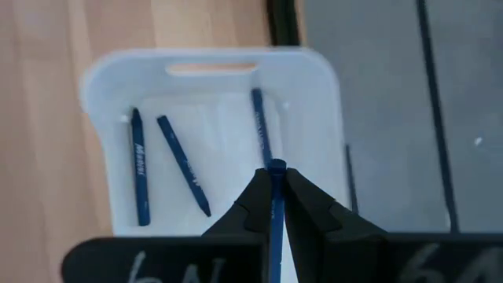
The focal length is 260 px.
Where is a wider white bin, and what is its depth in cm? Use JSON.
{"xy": [203, 101], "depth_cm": 21.0}
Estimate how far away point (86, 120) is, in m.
0.191
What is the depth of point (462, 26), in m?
1.481
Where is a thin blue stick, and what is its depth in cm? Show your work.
Location: (168, 133)
Opposite edges: (160, 116), (209, 216)
Size in pixels = sqrt((209 - 160)^2 + (216 - 116)^2) = 111 px
Real size: about 8.9 cm
Depth = focal length * real size / size in pixels = 260 * 8.9 / 111 = 20.8 cm
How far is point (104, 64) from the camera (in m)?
0.120
